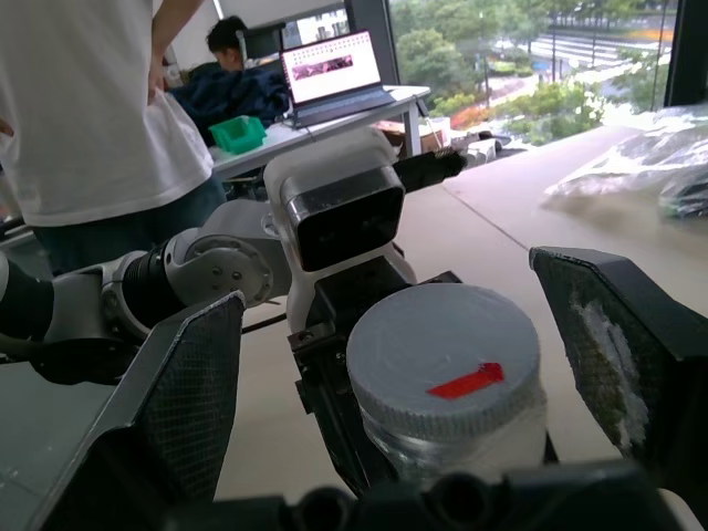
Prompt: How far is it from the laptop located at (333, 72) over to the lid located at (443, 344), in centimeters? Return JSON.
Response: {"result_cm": 157.0}

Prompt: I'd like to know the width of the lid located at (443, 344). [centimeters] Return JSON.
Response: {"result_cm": 3.9}

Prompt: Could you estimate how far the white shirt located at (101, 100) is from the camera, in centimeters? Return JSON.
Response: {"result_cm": 88.0}

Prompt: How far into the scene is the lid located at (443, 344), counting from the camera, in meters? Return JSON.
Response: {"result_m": 0.090}

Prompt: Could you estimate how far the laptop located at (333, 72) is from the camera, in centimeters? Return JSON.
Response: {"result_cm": 150.4}

